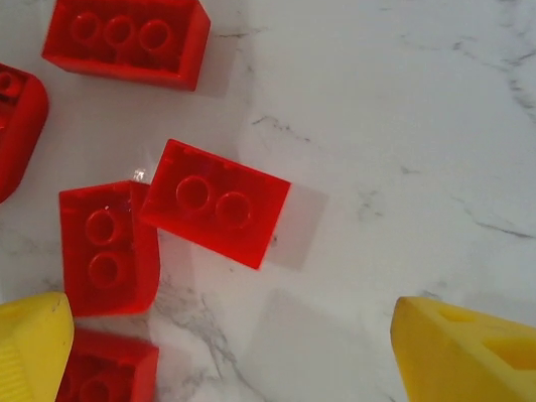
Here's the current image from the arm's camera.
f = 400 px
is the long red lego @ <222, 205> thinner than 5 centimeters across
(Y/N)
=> Y.
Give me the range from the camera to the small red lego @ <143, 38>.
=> I'd estimate 15.5 centimeters.
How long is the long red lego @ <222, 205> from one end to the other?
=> around 4.7 centimeters
